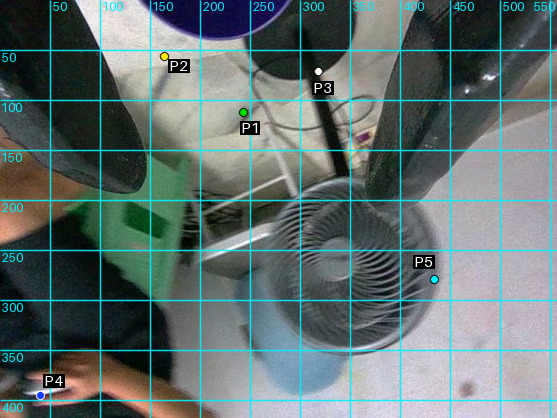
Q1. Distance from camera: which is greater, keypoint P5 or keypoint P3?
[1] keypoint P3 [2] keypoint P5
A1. [1]

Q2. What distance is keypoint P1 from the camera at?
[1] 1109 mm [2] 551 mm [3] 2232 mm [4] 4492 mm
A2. [1]

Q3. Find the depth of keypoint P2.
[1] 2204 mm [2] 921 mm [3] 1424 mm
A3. [2]

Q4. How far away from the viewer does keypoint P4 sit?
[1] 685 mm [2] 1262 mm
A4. [1]

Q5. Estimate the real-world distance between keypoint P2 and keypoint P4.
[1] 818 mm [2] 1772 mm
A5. [1]

